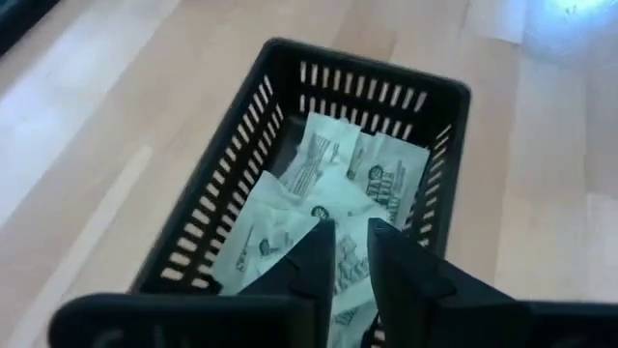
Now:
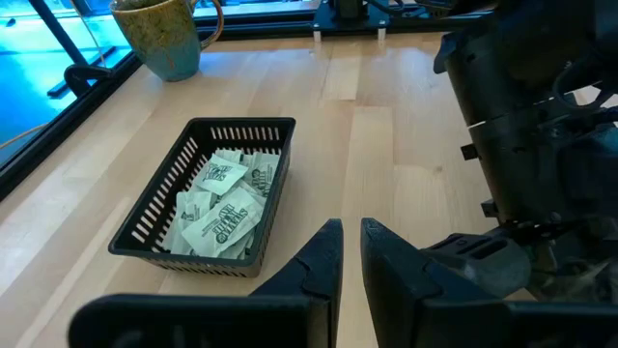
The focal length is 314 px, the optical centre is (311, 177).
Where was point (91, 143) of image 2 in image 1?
[90, 29]
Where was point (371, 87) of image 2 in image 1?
[548, 24]
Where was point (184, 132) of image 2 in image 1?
[258, 66]
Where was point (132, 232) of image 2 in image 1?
[160, 274]
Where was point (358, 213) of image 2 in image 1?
[528, 275]
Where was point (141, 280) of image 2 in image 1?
hidden
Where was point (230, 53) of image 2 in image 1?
out of view
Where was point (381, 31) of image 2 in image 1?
out of view
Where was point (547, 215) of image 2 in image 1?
moved
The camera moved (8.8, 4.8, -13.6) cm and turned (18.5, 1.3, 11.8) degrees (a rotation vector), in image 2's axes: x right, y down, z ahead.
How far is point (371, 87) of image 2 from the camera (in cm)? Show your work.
In image 1: (548, 24)
Lens distortion: small
Without the rotation = (548, 24) rotated by (-18.5, -1.3, -11.8) degrees = (490, 99)
Disparity in x = 490 − 371 = 119 px
Pixels from centre = 490 − 311 = 179 px
Depth = (focal length × move right − pixels from centre × move ahead) / disparity = (314 × 8.8 − 179 × (-13.6)) / 119 = (2763.2 − (-2434.4)) / 119 = 5197.6 / 119 = 43.7 cm
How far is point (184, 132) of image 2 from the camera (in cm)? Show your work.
In image 1: (258, 66)
Lens distortion: small
Without the rotation = (258, 66) rotated by (-18.5, -1.3, -11.8) degrees = (243, 184)
Disparity in x = 243 − 184 = 59 px
Pixels from centre = 243 − 311 = -68 px
Depth = (focal length × move right − pixels from centre × move ahead) / disparity = (314 × 8.8 − (-68) × (-13.6)) / 59 = (2763.2 − 924.8) / 59 = 1838.4 / 59 = 31.2 cm
